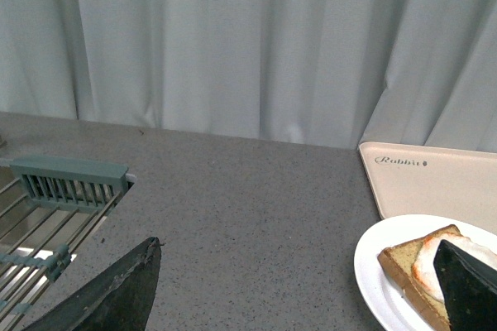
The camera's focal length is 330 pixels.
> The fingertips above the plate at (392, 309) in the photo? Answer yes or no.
Yes.
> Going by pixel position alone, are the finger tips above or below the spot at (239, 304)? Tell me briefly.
In the photo, the finger tips are above the spot at (239, 304).
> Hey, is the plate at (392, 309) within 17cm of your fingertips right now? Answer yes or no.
No.
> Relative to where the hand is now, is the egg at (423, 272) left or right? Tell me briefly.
Aligning the TCP with the egg at (423, 272) requires a shift to the right.
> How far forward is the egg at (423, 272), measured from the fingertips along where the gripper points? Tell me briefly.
Looking down the gripper's axis, the fingertips are behind the egg at (423, 272) by 18.1cm.
